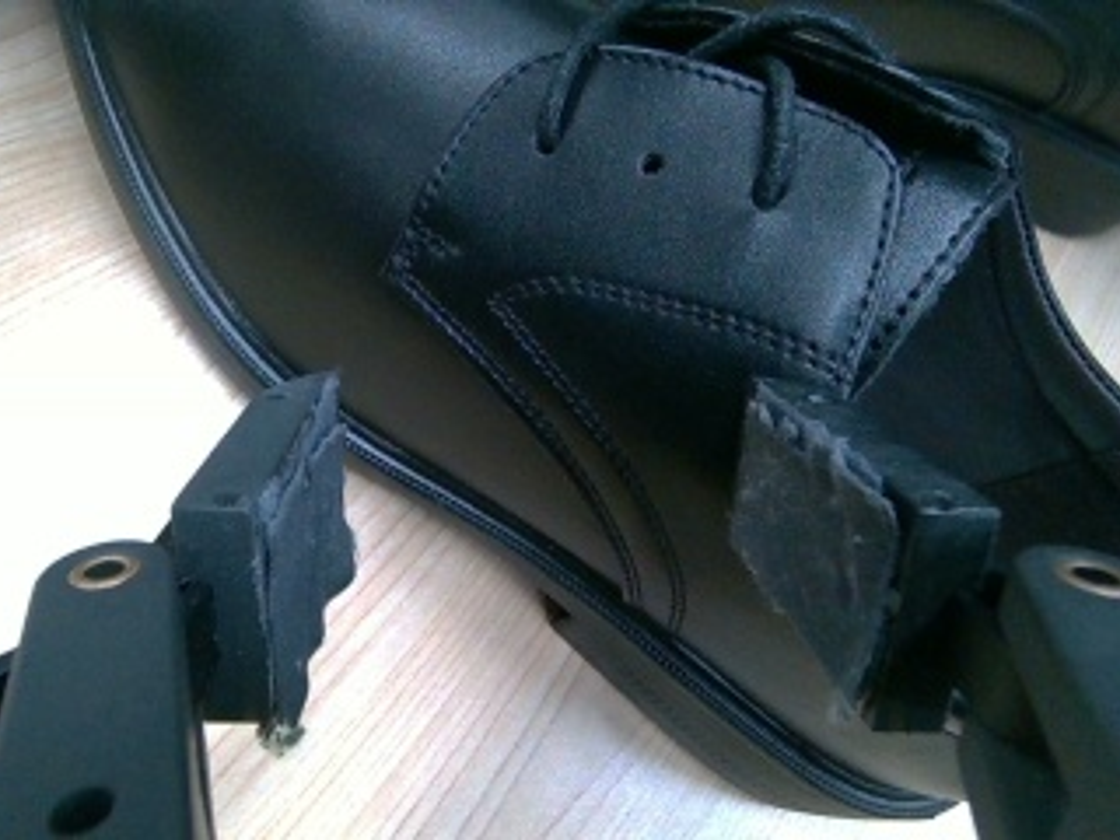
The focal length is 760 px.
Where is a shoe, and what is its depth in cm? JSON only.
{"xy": [554, 211], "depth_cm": 11.9}
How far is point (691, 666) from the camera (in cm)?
15.1
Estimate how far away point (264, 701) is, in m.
0.076
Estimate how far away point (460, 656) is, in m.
0.168
